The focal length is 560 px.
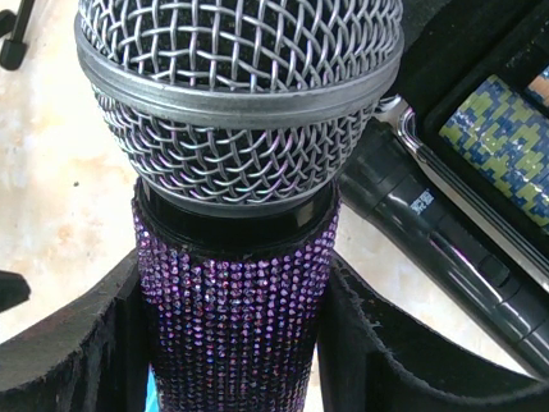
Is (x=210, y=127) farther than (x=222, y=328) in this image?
No

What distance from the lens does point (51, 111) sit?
380 mm

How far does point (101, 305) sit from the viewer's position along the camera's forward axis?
9.9cm

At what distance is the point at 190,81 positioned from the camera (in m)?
0.066

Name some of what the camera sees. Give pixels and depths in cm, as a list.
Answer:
- glittery purple microphone (237, 305): 9.7 cm

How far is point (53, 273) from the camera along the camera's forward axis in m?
0.377

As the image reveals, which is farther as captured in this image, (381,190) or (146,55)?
(381,190)

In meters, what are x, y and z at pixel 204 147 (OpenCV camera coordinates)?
(-0.009, -0.008, 0.073)

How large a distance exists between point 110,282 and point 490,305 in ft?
0.687

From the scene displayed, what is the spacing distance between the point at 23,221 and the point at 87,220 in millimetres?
53

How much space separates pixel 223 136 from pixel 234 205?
1.5cm

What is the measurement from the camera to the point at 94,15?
69 mm

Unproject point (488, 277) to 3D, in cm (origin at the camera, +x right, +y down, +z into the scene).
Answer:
(10.1, 3.3, 26.9)

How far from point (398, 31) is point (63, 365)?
6.4 centimetres

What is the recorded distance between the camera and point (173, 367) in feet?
0.376

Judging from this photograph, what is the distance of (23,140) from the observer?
1.267 feet

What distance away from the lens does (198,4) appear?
0.064 m

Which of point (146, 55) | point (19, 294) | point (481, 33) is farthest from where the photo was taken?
point (481, 33)
